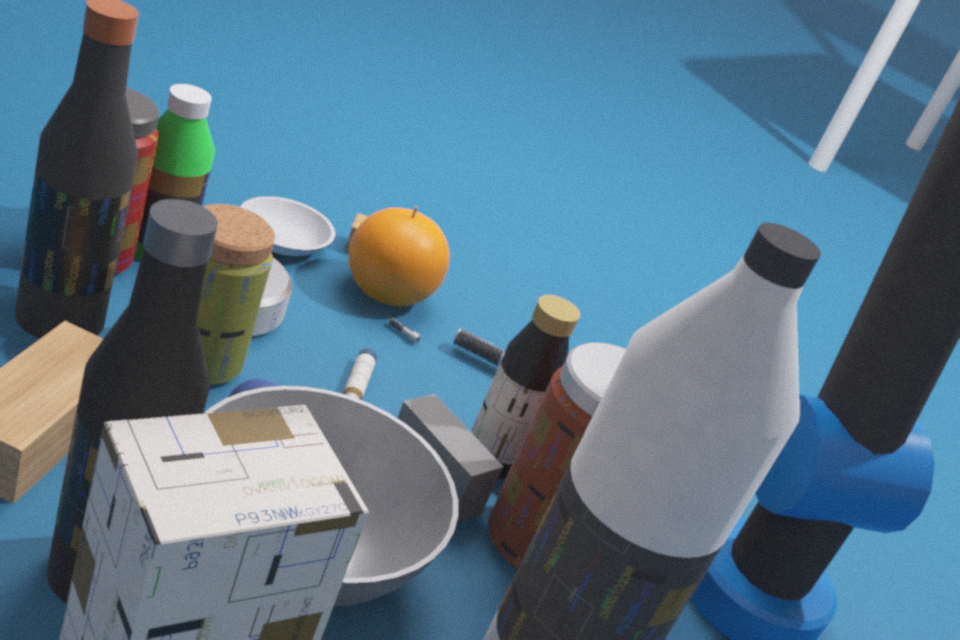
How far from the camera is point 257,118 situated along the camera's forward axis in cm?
116.2

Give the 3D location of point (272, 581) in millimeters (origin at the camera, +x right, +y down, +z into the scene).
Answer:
(-85, 108, 462)

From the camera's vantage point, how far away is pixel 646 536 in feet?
1.77

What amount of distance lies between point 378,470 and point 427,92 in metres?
0.76

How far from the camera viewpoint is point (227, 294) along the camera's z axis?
734 mm

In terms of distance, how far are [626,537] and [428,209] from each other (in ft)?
2.06

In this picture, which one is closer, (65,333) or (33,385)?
(33,385)

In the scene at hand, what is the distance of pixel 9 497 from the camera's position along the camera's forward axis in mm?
637

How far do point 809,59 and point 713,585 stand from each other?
5.616 feet

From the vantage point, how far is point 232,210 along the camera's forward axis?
29.70 inches

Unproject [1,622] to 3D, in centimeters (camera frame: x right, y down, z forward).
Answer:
(-24.4, 15.4, 57.2)

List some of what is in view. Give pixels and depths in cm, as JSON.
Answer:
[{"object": "marker", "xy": [360, 374], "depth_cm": 82.6}, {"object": "bolt", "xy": [406, 331], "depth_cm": 91.0}]

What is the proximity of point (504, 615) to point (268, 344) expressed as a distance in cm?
31.8

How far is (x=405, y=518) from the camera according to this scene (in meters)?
0.70

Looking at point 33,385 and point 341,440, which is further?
point 341,440

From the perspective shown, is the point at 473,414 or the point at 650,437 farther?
the point at 473,414

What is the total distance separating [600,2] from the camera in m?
2.04

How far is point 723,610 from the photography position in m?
0.74
